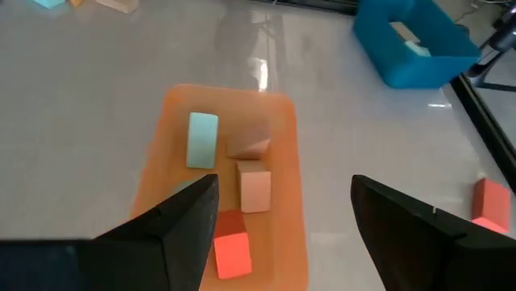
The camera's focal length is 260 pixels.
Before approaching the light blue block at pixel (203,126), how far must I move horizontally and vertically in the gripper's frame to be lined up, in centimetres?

Left 6.6 cm / down 2.1 cm

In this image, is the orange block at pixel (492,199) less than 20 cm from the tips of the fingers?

No

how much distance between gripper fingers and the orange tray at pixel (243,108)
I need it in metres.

Approximately 0.178 m

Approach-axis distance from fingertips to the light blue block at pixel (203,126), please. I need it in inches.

Approximately 6.5 in

